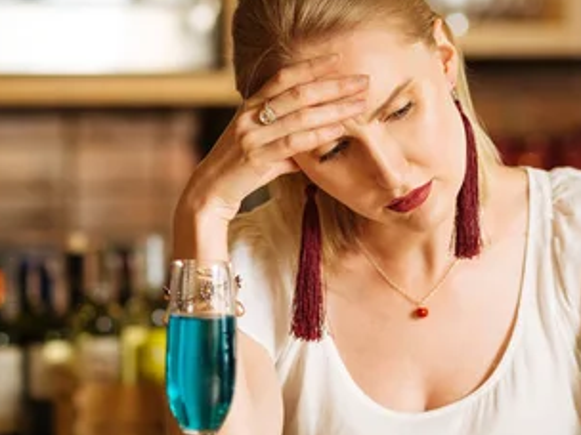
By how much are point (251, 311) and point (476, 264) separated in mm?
270

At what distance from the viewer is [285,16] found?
63.9 inches

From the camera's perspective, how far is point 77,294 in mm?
3025

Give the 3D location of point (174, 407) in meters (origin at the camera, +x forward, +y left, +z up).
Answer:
(1.31, 0.09, -0.15)

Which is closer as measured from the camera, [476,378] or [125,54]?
[476,378]

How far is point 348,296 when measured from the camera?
182 centimetres

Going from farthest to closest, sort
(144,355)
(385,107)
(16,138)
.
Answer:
1. (16,138)
2. (144,355)
3. (385,107)

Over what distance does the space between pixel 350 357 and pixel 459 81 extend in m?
0.33

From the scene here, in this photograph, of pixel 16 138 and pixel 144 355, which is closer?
pixel 144 355

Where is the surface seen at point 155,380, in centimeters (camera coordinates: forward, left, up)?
(284, 24, -29)

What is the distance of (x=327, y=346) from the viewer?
1771mm

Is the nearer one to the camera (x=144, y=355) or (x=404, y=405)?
(x=404, y=405)

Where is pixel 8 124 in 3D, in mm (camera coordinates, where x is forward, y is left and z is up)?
(3781, 659, 216)

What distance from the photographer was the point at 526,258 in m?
1.82

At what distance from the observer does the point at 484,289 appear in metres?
1.82

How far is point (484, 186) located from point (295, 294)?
0.83ft

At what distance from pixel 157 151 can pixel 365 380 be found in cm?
217

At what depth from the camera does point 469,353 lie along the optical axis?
70.6 inches

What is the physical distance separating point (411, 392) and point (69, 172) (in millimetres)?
2183

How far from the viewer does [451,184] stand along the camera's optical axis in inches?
66.7

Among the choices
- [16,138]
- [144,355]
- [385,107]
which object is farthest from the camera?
[16,138]

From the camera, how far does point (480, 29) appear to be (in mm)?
3790

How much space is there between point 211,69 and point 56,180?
65cm
